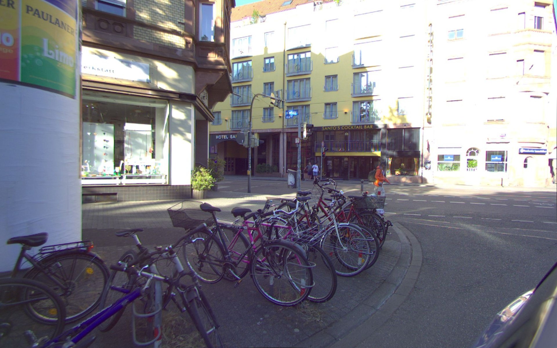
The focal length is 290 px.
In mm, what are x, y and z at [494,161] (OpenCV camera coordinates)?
(22467, -882, 29412)

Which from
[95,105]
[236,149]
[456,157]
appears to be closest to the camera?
[95,105]

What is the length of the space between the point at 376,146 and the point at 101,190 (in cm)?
2463

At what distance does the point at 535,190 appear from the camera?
1787 cm

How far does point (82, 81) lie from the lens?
3.53 m

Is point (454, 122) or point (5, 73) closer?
point (5, 73)

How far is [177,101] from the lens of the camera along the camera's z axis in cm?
960

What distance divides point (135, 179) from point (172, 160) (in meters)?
1.27

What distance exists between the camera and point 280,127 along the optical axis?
31.6m

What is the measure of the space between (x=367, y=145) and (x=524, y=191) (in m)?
13.0

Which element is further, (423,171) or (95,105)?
(423,171)

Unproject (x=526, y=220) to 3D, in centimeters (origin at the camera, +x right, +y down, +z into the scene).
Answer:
(688, 132, 786)

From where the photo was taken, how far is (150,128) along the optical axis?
993 cm

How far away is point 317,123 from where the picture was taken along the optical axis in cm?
2977

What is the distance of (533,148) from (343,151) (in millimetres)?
14981

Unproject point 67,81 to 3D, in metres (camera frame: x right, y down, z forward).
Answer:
(-2.29, -0.95, 3.18)

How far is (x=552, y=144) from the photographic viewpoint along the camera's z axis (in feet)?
85.2

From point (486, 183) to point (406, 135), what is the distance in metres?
7.26

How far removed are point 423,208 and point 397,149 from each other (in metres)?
18.3

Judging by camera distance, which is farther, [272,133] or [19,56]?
[272,133]

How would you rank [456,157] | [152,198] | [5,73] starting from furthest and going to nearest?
1. [456,157]
2. [152,198]
3. [5,73]

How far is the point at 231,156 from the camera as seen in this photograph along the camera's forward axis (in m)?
39.7

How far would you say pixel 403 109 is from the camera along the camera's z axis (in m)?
26.7
